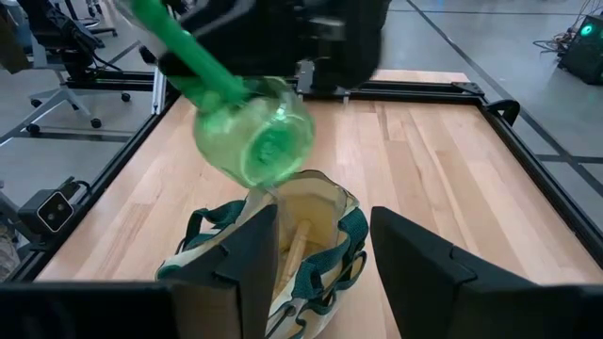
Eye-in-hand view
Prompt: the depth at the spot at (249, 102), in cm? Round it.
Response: 17 cm

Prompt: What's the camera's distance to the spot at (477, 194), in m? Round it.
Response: 0.49 m

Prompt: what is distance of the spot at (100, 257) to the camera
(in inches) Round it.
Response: 15 in

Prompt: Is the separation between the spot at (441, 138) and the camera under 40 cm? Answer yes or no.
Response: No

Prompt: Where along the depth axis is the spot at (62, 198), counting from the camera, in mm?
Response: 413 mm

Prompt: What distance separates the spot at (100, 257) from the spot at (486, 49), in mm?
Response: 4107 mm

